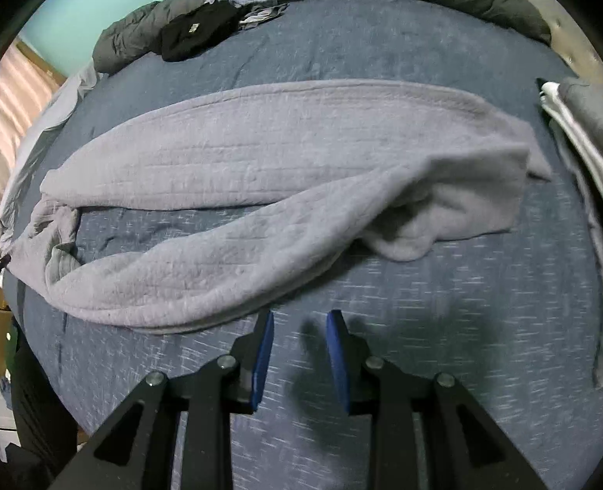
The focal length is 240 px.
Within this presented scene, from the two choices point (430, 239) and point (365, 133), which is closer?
point (430, 239)

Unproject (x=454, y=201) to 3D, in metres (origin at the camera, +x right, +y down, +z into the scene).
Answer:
(0.116, -0.034, 0.152)

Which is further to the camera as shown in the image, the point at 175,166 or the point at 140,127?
the point at 140,127

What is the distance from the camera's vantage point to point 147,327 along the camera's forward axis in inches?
6.87

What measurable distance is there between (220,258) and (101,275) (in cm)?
16.8

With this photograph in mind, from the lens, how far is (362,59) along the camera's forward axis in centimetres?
25.0

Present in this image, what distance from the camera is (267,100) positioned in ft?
0.769

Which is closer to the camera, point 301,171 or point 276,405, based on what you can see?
point 276,405

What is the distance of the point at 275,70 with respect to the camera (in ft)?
0.894

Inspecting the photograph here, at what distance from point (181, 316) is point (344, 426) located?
5.78 inches

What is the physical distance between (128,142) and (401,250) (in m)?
0.381

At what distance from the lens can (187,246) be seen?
180mm

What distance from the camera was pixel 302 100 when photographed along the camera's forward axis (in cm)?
22.4

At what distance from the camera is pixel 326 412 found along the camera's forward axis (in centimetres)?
12.7

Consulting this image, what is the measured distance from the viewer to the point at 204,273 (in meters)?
0.175

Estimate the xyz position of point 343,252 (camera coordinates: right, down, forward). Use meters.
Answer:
(0.030, 0.005, 0.170)

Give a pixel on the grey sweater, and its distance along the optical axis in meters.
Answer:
(436, 223), 0.159 meters

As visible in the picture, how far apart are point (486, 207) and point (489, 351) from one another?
0.365ft
